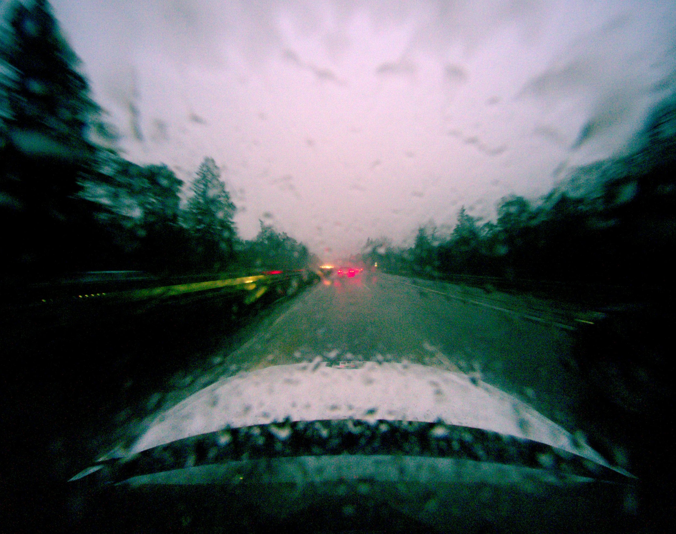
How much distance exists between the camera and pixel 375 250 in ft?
261

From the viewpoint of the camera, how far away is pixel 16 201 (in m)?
22.7

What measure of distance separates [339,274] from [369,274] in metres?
54.6

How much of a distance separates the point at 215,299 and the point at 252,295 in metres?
4.21

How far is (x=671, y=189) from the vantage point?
43.1ft

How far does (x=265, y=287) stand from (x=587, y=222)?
17.9 metres

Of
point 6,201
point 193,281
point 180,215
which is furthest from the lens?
point 180,215

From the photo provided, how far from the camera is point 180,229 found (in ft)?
129

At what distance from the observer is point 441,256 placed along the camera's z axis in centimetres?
3550

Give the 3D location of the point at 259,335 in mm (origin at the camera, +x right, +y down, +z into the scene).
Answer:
(-1905, 1578, 5778)

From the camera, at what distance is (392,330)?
235 inches

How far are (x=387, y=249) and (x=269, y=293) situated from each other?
6913 centimetres

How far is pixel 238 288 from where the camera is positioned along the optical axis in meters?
10.1

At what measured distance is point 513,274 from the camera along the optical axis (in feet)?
47.1

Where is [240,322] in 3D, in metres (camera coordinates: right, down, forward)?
(-2.80, 1.55, 6.95)

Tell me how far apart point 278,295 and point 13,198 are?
34.4 meters

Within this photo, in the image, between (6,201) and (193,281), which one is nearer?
(193,281)

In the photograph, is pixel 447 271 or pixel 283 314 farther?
pixel 447 271

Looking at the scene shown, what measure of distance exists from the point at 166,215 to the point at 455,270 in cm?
4283

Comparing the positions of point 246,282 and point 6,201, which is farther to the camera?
point 6,201

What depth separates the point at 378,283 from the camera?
79262 millimetres

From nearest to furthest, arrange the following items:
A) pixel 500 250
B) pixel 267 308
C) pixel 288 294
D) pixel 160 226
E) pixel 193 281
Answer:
pixel 193 281 < pixel 267 308 < pixel 288 294 < pixel 500 250 < pixel 160 226

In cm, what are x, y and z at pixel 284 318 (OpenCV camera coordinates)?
(-181, 162, 783)
